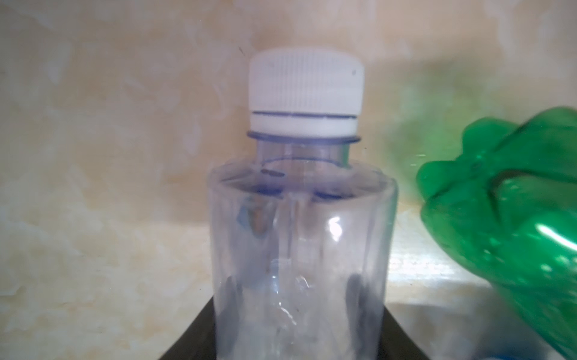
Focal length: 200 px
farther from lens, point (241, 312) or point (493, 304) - point (493, 304)
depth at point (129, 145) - 12 cm
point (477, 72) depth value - 10 cm
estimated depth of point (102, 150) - 12 cm
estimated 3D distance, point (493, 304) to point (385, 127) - 12 cm
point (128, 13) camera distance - 10 cm
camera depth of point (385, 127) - 11 cm
